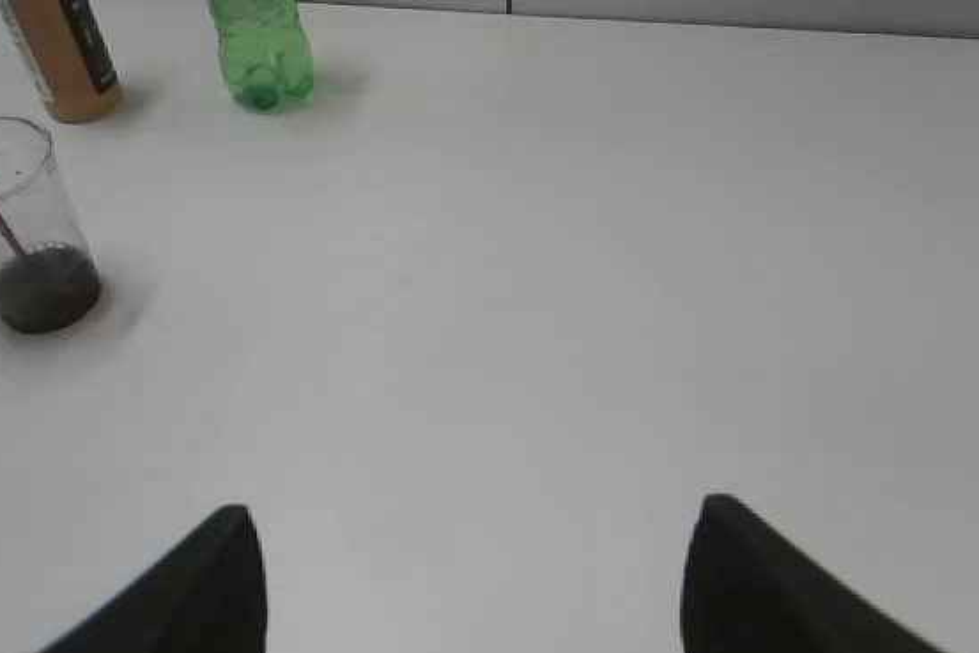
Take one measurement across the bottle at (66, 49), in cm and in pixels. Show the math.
Real size: about 4.9 cm
Opposite edges: (28, 68), (100, 34)
Apparent size = sqrt((100 - 28)^2 + (68 - 34)^2) = 80 px
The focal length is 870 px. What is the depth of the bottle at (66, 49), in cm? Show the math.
Distance = focal length * real size / apparent size = 870 * 4.9 / 80 = 53.3 cm
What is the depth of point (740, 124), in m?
0.558
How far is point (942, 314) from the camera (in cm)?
45.1
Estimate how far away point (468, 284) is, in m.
0.475
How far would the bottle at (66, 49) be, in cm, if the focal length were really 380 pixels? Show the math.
Distance = focal length * real size / apparent size = 380 * 4.9 / 80 = 23.3 cm
